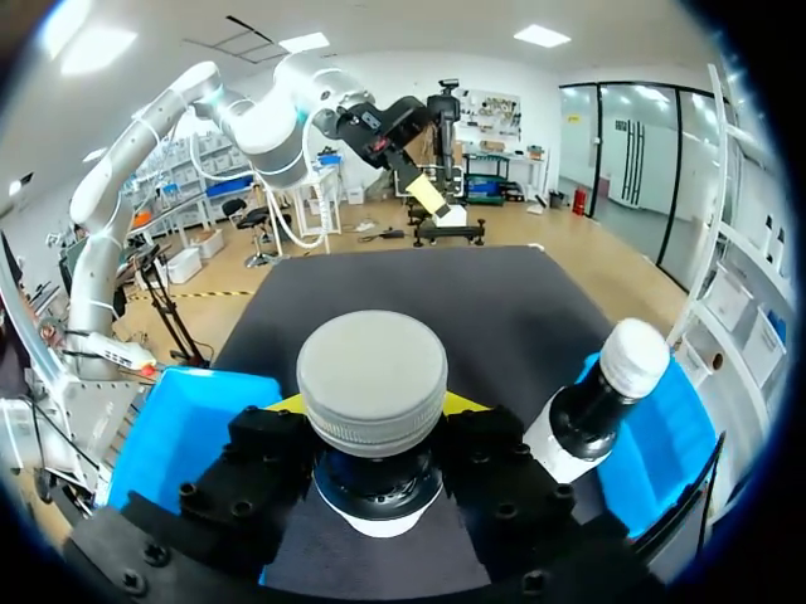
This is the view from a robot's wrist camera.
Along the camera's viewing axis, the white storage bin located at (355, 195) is three thousand seven hundred ninety-seven millimetres out.
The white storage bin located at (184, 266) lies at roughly two thousand one hundred millimetres from the camera.
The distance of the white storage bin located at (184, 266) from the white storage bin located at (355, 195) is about two thousand six hundred millimetres.
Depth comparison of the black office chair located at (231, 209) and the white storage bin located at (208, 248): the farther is the white storage bin.
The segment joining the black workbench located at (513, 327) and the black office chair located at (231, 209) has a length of two thousand five hundred thirty-four millimetres.
